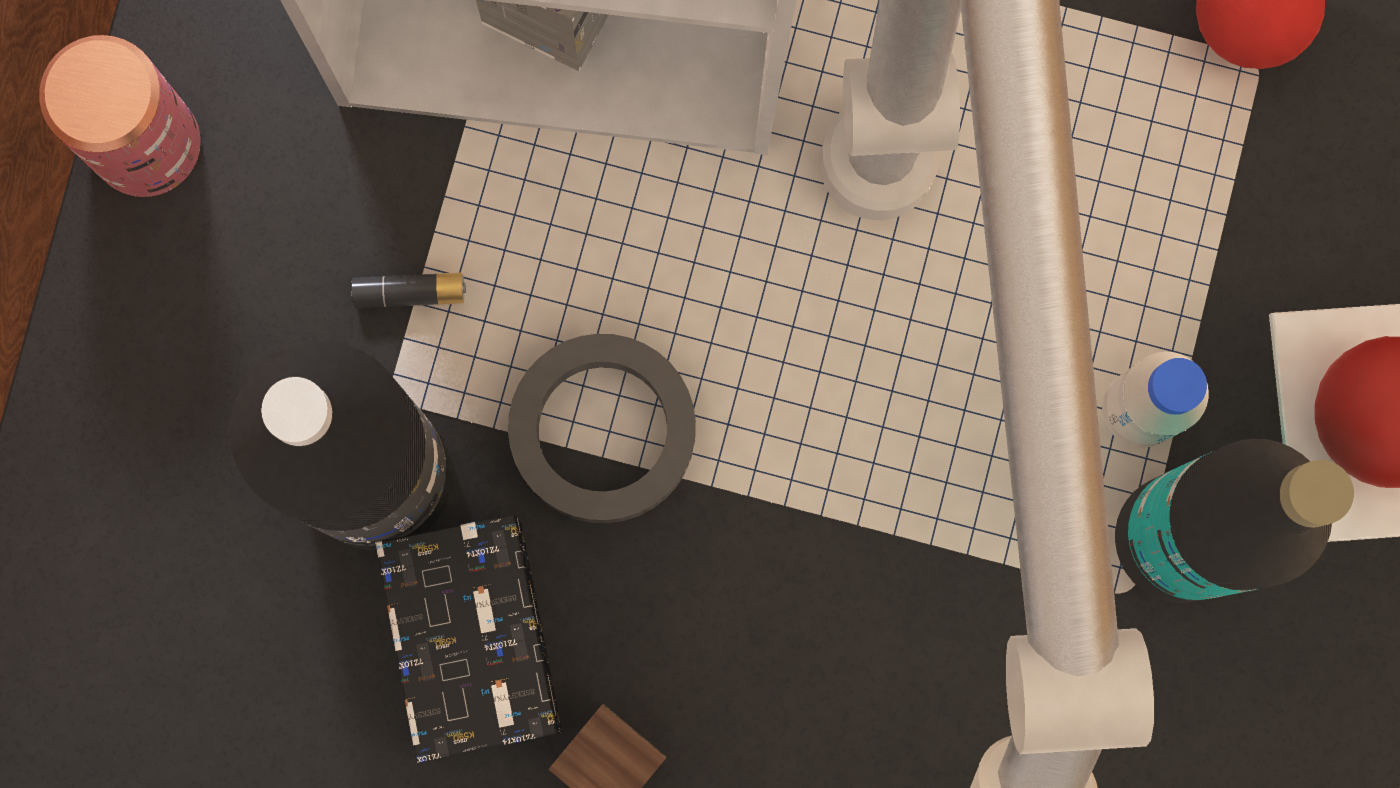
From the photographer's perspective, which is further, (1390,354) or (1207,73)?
(1207,73)

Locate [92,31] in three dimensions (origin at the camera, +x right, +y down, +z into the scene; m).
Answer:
(-0.445, -0.266, 1.709)

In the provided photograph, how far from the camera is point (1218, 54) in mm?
1387

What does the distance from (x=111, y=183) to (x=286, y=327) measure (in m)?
0.131

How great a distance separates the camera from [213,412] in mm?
1376

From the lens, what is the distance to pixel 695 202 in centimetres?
139.6

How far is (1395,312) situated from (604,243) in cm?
46.0

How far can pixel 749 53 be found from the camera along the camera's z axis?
4.595ft

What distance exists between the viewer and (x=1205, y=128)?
1.407 m

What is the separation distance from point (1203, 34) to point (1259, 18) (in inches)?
1.71

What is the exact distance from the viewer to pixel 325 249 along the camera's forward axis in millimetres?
1390

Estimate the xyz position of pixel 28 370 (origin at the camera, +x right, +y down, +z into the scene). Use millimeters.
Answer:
(-397, -14, 1378)

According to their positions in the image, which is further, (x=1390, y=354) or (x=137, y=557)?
(x=137, y=557)

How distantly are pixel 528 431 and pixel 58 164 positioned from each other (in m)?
0.543

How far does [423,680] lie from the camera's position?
1287 millimetres

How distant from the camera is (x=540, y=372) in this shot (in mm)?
1357

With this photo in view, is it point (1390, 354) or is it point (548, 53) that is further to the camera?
point (548, 53)
